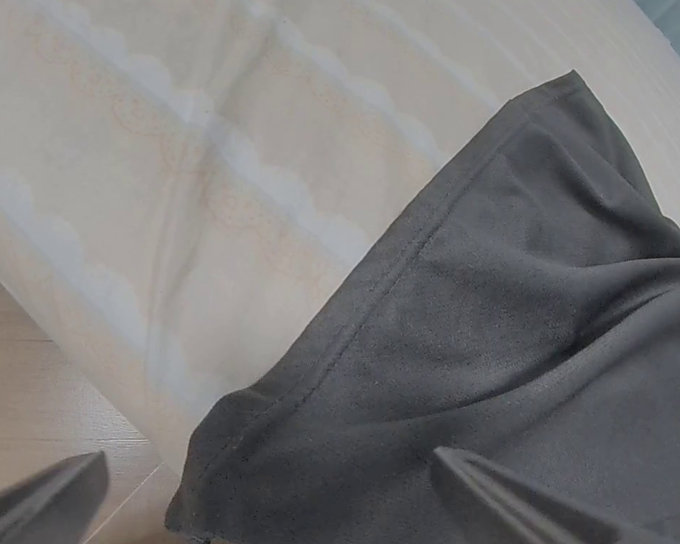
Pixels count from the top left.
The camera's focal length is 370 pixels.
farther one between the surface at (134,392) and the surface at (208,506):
the surface at (134,392)
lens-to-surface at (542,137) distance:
20 cm
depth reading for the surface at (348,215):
15 cm
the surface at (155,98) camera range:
13 cm
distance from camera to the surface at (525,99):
21 cm
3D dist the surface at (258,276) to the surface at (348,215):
5 cm
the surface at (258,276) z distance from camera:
13 cm
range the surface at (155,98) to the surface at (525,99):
21 cm
